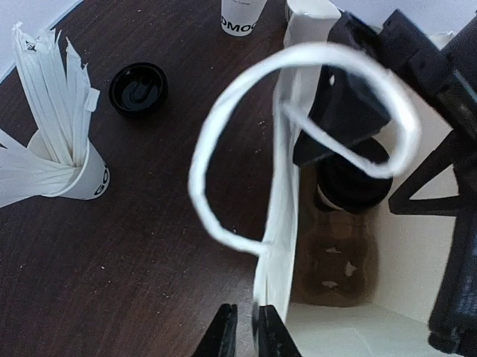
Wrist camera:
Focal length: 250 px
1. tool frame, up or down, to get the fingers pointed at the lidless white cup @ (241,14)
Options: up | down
up
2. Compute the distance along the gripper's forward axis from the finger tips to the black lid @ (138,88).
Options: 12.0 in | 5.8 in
12.0 in
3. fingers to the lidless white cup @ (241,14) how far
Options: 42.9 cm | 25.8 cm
42.9 cm
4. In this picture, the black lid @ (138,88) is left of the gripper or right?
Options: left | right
left
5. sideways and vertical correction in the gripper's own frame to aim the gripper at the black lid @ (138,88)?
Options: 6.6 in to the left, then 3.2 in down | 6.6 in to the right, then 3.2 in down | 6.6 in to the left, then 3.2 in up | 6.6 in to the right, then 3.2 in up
6.6 in to the left, then 3.2 in up
